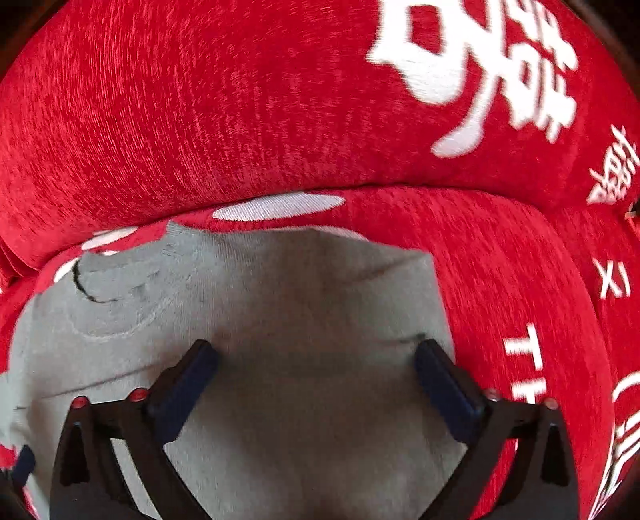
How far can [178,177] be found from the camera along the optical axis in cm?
12.3

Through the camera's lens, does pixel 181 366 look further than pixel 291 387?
No

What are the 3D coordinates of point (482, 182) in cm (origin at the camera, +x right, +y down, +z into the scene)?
(13.3, -7.2, 15.3)

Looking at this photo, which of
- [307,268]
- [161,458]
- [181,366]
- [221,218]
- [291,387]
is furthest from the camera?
[221,218]

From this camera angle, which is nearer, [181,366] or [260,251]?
[181,366]

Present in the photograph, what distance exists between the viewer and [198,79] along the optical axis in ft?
0.244

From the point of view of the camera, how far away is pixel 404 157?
0.129 meters

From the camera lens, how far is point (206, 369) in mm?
96

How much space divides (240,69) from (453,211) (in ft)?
0.550

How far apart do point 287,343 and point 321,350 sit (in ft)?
0.056

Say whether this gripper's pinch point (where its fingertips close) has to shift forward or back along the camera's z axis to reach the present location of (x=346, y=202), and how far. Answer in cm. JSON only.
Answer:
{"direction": "forward", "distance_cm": 4.1}

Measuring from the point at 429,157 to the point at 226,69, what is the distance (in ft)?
0.406

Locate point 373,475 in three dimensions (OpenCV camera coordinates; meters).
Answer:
(0.027, 0.091, 0.080)

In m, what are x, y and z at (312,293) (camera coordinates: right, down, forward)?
(-0.001, 0.010, 0.124)

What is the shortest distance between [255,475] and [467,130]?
21.3cm

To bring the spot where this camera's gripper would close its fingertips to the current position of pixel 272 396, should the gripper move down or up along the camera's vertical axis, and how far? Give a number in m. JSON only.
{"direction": "down", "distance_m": 0.021}

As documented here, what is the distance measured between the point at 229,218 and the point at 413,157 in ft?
0.437

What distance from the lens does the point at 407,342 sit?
10.9 cm

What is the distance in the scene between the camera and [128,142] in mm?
90

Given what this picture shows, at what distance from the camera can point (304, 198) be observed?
17.4 cm

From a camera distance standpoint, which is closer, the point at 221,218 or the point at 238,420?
the point at 238,420

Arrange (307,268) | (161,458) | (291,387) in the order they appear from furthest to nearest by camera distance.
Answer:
(307,268)
(291,387)
(161,458)

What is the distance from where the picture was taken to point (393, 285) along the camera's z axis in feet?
0.399

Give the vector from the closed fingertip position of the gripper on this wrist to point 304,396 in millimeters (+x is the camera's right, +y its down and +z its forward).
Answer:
(-5, 20, -27)

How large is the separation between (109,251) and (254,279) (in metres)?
0.170

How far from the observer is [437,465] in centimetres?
7.8

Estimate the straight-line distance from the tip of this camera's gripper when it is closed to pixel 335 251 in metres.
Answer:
0.050
